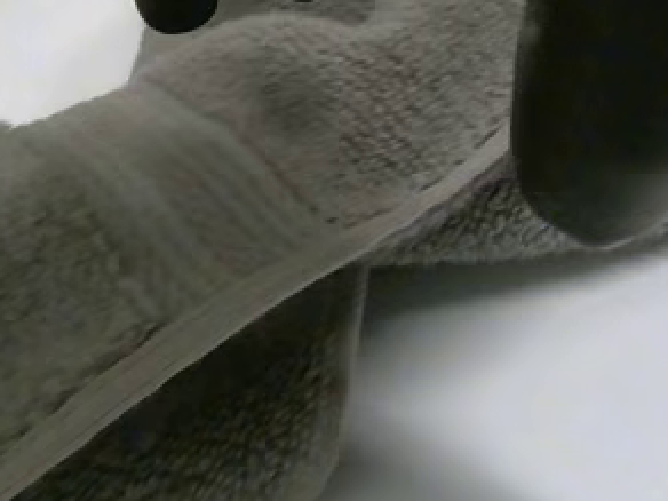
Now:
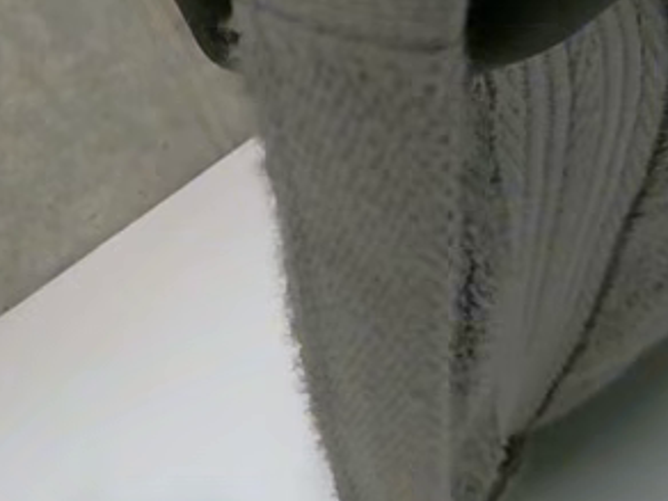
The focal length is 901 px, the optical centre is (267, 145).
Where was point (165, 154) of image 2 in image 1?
out of view
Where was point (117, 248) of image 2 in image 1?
out of view
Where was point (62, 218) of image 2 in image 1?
out of view
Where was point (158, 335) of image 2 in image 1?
out of view
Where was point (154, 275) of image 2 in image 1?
out of view
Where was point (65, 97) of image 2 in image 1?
out of view
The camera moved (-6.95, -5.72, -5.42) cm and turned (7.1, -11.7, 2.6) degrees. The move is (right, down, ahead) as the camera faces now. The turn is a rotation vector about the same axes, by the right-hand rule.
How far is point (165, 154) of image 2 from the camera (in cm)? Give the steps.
Same point in image 1: out of view, so can't triangulate
Depth by eye ~ 76.8 cm
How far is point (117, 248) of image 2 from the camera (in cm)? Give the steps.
Same point in image 1: out of view, so can't triangulate
Depth by eye ~ 72.2 cm
